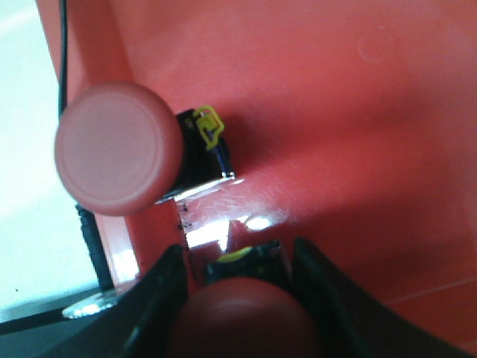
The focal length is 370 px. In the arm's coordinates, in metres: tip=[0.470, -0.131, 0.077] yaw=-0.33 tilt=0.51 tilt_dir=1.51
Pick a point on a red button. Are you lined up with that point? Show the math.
Red button: at (243, 321)
Going straight down, the gripper lands at: (245, 271)
Offset right in the image ~ 0.003 m
Offset up in the image ~ -0.009 m
Image right, in the arm's axes = (cos(yaw), sin(yaw)) = (cos(-0.33), sin(-0.33)) = (0.946, -0.324)
Image up, in the arm's axes = (-sin(yaw), cos(yaw)) = (0.324, 0.946)
Move = offset right * image right + offset up * image up = 0.003 * (0.946, -0.324) + (-0.009) * (0.324, 0.946) = (0.000, -0.009) m
Target = tip + move = (0.470, -0.131) + (0.000, -0.009) = (0.470, -0.140) m
Length of the move = sqrt(0.000**2 + (-0.009)**2) = 0.009 m
Lined up (within 0.02 m)? 0.009 < 0.02, so yes
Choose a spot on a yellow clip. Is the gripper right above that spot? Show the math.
Yellow clip: at (208, 127)
Going straight down, the gripper lands at: (245, 271)
Offset right in the image ~ -0.015 m
Offset up in the image ~ 0.051 m
Image right, in the arm's axes = (cos(yaw), sin(yaw)) = (cos(-0.33), sin(-0.33)) = (0.946, -0.324)
Image up, in the arm's axes = (-sin(yaw), cos(yaw)) = (0.324, 0.946)
Move = offset right * image right + offset up * image up = -0.015 * (0.946, -0.324) + 0.051 * (0.324, 0.946) = (0.002, 0.053) m
Target = tip + move = (0.470, -0.131) + (0.002, 0.053) = (0.472, -0.078) m
Length of the move = sqrt(0.002**2 + 0.053**2) = 0.053 m
Lined up (within 0.02 m)? 0.053 >= 0.02, so no
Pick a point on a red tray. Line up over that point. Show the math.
Red tray: at (357, 112)
Going straight down, the gripper lands at: (245, 271)
Offset right in the image ~ 0.046 m
Offset up in the image ~ 0.063 m
Image right, in the arm's axes = (cos(yaw), sin(yaw)) = (cos(-0.33), sin(-0.33)) = (0.946, -0.324)
Image up, in the arm's axes = (-sin(yaw), cos(yaw)) = (0.324, 0.946)
Move = offset right * image right + offset up * image up = 0.046 * (0.946, -0.324) + 0.063 * (0.324, 0.946) = (0.064, 0.045) m
Target = tip + move = (0.470, -0.131) + (0.064, 0.045) = (0.534, -0.086) m
Length of the move = sqrt(0.064**2 + 0.045**2) = 0.078 m
Lined up already (within 0.02 m)? 0.078 >= 0.02, so no
